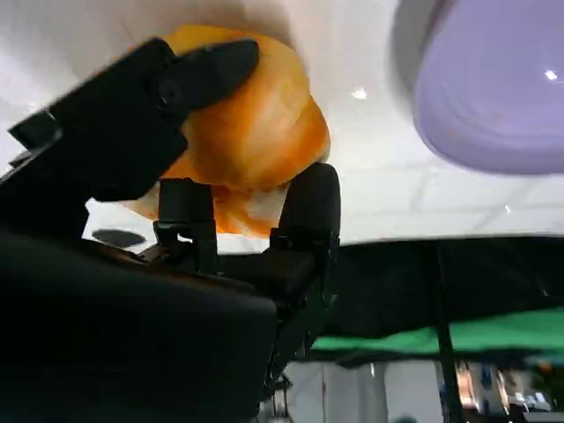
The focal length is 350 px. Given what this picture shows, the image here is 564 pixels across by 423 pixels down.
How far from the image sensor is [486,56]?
0.154m

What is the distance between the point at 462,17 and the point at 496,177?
6.98 inches

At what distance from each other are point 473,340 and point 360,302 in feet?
0.878

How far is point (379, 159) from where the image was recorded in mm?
245

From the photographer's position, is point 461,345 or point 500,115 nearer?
point 500,115

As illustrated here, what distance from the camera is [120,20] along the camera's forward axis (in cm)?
14.3

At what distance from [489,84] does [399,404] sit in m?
1.436

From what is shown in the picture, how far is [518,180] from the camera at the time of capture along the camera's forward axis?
27.8 centimetres

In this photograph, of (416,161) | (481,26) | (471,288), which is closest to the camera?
(481,26)

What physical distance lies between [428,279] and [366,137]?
574 millimetres

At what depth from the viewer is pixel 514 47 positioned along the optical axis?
0.490 ft

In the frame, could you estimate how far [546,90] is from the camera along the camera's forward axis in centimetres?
17.3

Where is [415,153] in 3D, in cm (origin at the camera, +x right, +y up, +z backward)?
(9.2, 4.3, -23.9)

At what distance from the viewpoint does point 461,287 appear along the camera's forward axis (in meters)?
0.708

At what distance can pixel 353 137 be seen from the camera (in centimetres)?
22.1

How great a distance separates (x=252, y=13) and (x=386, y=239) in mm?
320

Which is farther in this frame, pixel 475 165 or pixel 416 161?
pixel 416 161

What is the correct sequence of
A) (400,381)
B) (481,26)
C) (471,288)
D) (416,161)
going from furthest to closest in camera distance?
(400,381) > (471,288) > (416,161) > (481,26)

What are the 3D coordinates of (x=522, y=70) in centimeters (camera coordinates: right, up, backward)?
(11.3, 6.9, -16.1)

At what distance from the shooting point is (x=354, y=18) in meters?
0.142

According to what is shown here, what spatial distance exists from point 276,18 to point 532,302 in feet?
2.622

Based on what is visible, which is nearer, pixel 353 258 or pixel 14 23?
pixel 14 23

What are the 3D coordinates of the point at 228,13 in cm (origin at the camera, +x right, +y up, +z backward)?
(-2.2, 8.3, -14.0)
